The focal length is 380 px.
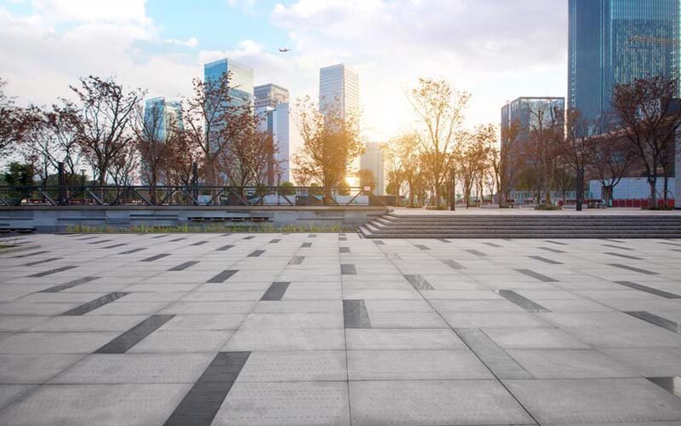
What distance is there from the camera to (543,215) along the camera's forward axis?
63.5 ft

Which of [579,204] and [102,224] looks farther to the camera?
[579,204]

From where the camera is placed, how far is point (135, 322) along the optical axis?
16.2 ft

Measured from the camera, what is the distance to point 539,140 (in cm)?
3900

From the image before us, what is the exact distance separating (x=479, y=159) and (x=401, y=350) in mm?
43892

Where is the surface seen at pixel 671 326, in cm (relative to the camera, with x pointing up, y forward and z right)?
(-138, 467, 403)

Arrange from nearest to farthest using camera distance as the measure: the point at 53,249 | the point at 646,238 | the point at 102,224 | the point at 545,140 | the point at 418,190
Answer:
the point at 53,249, the point at 646,238, the point at 102,224, the point at 545,140, the point at 418,190

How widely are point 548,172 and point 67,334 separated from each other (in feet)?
153

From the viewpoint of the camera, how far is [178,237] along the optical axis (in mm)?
17062

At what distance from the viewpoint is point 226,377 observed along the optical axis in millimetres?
3326

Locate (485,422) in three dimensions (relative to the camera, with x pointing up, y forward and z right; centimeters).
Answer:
(-143, 263, 100)

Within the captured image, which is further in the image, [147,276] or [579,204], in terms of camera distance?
[579,204]

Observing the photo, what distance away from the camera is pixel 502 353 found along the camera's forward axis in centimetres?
386

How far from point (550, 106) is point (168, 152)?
38718mm

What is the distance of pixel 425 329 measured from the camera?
15.2 ft

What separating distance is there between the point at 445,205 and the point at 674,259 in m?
22.8

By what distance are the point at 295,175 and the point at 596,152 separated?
114ft

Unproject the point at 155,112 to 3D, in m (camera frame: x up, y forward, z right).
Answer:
(8.90, 34.12, -16.48)

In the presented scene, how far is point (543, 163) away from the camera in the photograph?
38.6 meters

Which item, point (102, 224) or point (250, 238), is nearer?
point (250, 238)

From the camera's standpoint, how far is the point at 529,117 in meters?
48.7

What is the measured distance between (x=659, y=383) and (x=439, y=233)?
13.4 m

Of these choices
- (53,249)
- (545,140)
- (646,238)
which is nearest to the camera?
(53,249)
